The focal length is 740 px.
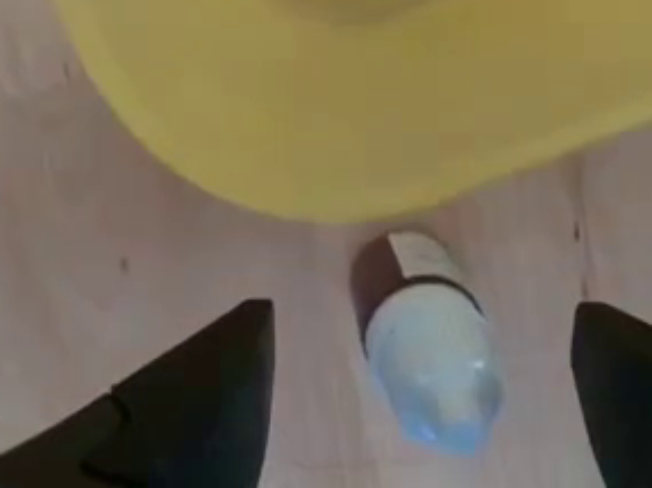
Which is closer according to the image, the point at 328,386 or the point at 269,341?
the point at 269,341

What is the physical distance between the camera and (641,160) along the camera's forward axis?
0.411ft

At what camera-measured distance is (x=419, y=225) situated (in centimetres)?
12.8

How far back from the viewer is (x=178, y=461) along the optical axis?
0.068 meters

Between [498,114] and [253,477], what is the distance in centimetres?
5.6

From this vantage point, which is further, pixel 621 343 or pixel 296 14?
pixel 296 14

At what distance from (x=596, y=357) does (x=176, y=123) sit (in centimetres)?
6.7

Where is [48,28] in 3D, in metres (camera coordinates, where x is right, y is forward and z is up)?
(-0.043, 0.114, 0.033)

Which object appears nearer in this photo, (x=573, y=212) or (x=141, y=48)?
(x=141, y=48)

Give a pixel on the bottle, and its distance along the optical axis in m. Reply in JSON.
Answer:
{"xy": [430, 350], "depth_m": 0.095}

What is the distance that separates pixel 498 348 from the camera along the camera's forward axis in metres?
0.137

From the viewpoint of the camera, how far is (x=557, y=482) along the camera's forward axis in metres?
0.148

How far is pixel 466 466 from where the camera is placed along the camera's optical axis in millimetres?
145

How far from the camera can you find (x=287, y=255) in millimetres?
128

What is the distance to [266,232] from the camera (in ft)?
0.416

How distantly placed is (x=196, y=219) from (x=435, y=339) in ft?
0.162

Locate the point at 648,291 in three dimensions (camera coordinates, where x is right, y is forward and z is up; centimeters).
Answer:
(6.0, 13.4, -0.9)

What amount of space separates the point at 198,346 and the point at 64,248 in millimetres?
49
